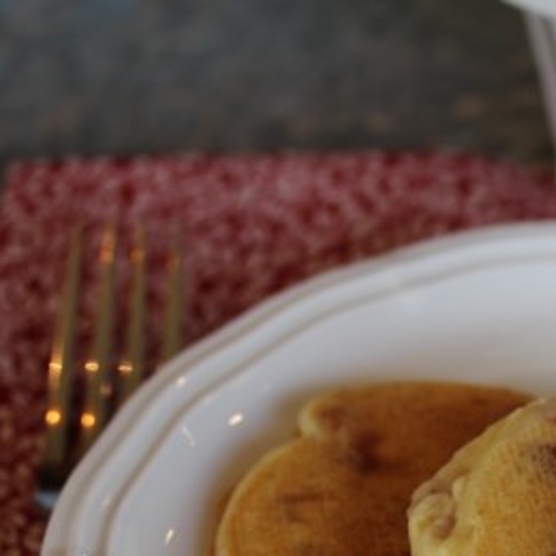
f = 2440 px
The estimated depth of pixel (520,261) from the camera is 18.9 in.
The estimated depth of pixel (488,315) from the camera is 18.8 in.
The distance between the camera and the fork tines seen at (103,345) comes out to 18.9 in.
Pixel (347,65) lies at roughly 24.0 in from the camera.
